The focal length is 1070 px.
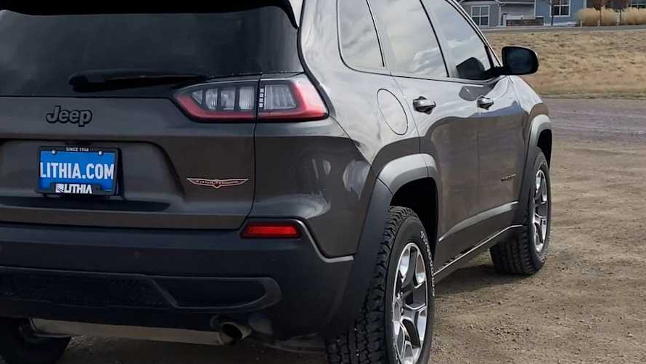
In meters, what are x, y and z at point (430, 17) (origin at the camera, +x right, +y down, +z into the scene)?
(0.53, -0.81, 5.35)

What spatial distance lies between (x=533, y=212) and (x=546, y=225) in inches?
19.3

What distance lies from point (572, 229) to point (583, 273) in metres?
1.45

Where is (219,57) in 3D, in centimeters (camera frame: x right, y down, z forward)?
(-37, -44, 377)

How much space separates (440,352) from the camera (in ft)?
17.0

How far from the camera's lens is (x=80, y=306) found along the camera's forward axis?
12.5 ft

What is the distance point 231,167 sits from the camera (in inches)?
144

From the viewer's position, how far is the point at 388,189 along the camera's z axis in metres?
4.16

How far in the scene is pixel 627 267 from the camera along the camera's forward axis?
6871 mm

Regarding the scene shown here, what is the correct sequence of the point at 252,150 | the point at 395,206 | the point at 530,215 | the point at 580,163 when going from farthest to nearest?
the point at 580,163 → the point at 530,215 → the point at 395,206 → the point at 252,150

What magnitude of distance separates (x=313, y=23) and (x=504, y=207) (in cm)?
231

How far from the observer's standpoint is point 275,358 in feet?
16.6

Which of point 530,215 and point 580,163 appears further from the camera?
point 580,163

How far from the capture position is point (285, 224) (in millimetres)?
3655

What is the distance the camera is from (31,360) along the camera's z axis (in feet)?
15.7

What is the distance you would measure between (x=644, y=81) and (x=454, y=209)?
78.1 feet

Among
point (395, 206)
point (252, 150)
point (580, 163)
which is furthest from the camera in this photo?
point (580, 163)

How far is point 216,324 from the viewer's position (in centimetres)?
379

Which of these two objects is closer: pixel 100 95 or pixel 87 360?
pixel 100 95

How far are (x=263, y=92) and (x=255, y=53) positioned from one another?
166 millimetres

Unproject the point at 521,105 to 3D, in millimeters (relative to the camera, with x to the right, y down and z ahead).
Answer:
(1150, -440, 6264)

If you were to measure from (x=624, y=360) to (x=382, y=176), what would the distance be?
1.71 meters
